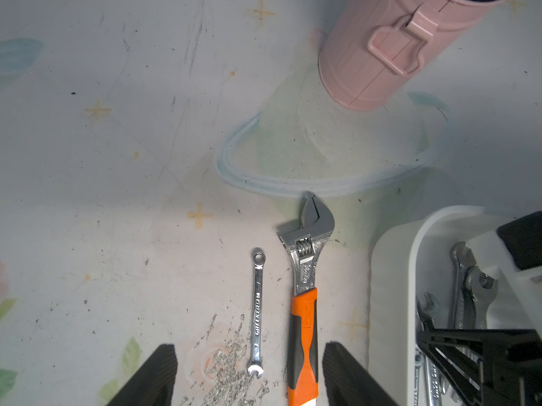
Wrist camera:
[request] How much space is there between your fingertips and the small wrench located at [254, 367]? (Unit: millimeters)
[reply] It measures 149 mm.
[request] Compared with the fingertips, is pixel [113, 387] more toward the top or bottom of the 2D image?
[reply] Pixel [113, 387] is nearer the bottom of the 2D image than the fingertips.
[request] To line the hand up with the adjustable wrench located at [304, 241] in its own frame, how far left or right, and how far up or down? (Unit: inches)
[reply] To line the gripper up with the adjustable wrench located at [304, 241] in its own frame, it should move 2.1 in right and 1.3 in down.
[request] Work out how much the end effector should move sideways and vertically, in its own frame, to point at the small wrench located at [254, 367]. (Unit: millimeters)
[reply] The in-plane displacement from the gripper axis to the small wrench located at [254, 367] amounts to 5 mm right and 131 mm down.
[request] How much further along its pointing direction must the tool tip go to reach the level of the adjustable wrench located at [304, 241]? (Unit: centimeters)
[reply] The adjustable wrench located at [304, 241] is 12.4 cm ahead.
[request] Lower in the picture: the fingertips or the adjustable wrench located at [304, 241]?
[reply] The fingertips are lower in the picture.
